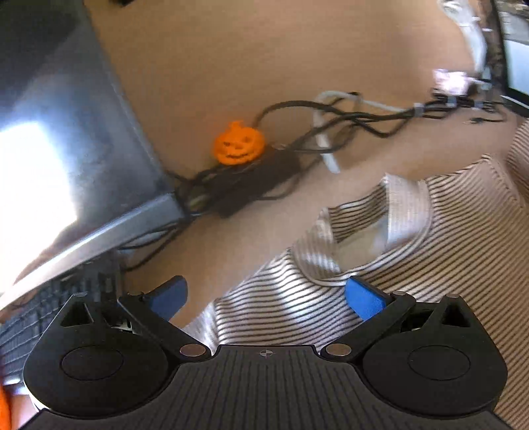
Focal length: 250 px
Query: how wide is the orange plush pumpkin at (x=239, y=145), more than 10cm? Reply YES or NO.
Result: NO
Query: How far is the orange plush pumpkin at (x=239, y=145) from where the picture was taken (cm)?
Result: 27.4cm
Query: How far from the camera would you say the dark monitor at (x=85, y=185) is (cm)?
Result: 12.5cm
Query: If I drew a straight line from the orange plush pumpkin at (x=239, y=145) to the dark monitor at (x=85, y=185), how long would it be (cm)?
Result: 18.2cm
